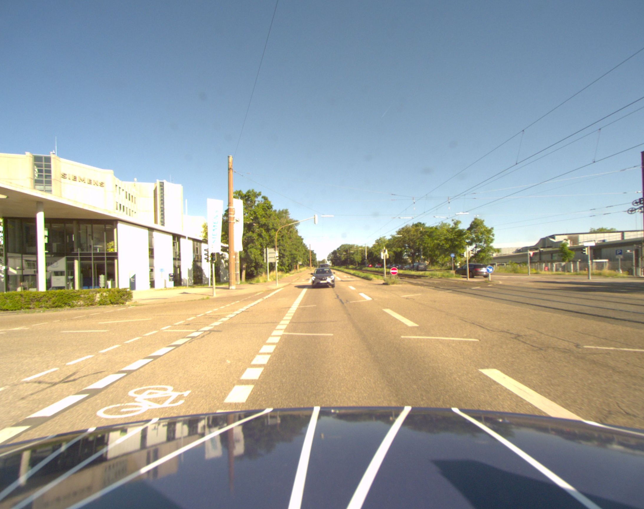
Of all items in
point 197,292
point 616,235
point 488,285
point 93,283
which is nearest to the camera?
point 488,285

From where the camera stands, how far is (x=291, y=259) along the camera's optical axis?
5268 centimetres

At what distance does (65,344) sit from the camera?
261 inches

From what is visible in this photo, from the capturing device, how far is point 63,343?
6.74 metres

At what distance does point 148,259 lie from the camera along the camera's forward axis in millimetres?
32984

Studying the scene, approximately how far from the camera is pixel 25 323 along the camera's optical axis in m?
10.0

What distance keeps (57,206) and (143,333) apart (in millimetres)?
23365

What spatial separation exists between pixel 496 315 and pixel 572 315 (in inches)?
94.5

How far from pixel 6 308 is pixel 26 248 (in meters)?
22.9

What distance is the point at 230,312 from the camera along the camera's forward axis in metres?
10.9

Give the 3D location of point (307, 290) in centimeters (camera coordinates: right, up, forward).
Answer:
(-112, -274, 1994)

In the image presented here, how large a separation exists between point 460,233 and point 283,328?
55.2 metres

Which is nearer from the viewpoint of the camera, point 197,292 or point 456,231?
point 197,292

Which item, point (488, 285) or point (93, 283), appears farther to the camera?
point (93, 283)

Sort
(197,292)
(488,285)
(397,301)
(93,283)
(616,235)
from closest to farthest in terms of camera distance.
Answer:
1. (397,301)
2. (488,285)
3. (197,292)
4. (93,283)
5. (616,235)

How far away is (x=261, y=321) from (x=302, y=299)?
5.81m

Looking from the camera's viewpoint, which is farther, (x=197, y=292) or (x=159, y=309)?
(x=197, y=292)

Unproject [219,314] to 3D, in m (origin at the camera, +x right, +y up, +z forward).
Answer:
(-4.11, -2.40, 10.50)

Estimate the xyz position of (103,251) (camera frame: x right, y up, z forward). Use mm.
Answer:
(-26423, 287, 32047)

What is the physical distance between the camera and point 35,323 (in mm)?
9916

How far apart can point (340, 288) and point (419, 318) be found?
13.0m

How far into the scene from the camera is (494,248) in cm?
5024

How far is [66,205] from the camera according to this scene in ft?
73.6
